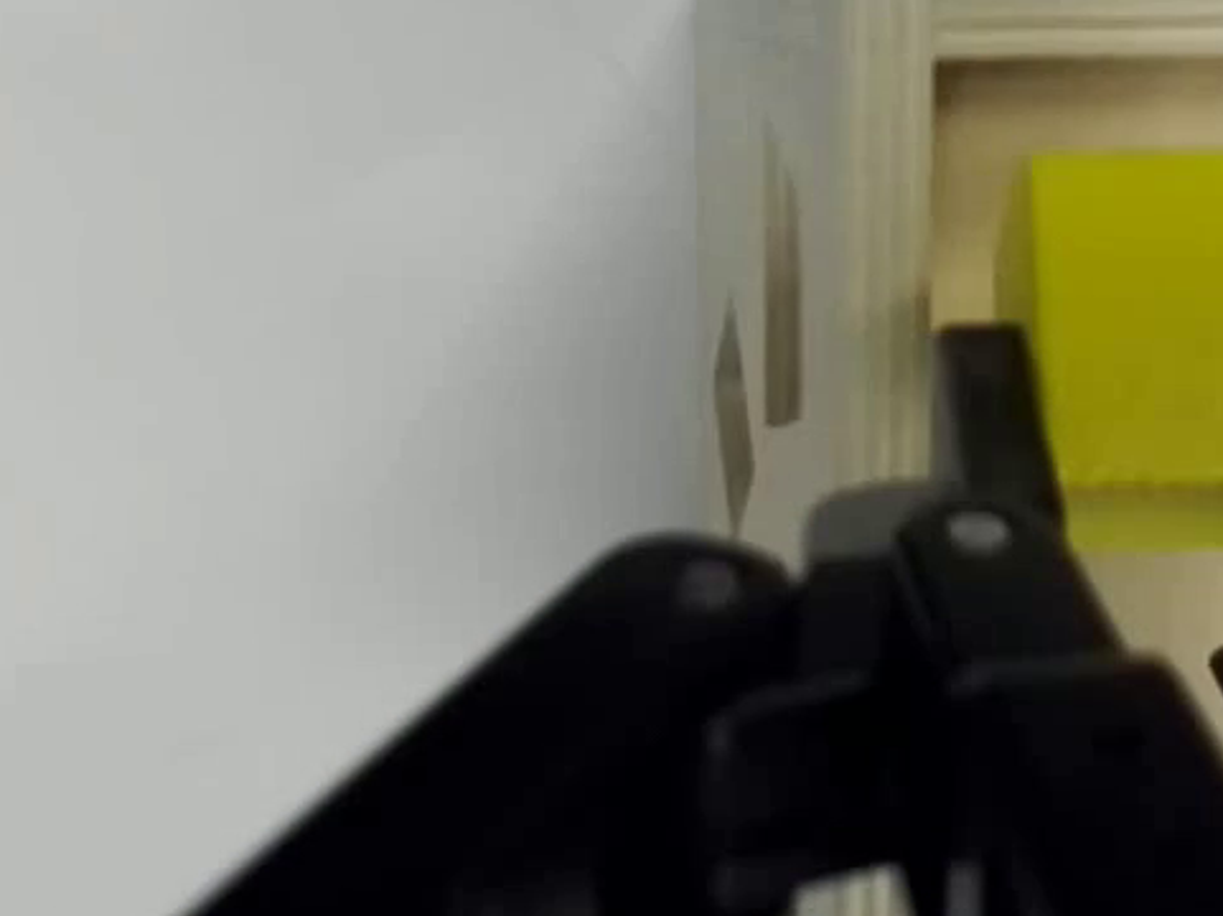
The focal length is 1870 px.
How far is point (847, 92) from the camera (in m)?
0.18
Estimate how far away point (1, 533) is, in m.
0.32
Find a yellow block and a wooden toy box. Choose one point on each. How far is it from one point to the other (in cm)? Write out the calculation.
Yellow block: at (1186, 278), depth ≈ 16.4 cm
Wooden toy box: at (891, 80), depth ≈ 18.3 cm
Difference in the image plane ≈ 3.2 cm
Depth difference = 18.3 − 16.4 = 1.9 cm
Straight-line distance = √(difference in the image plane² + depth difference²) = √(3.2² + 1.9²) = 3.7 cm
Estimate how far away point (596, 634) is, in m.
0.11
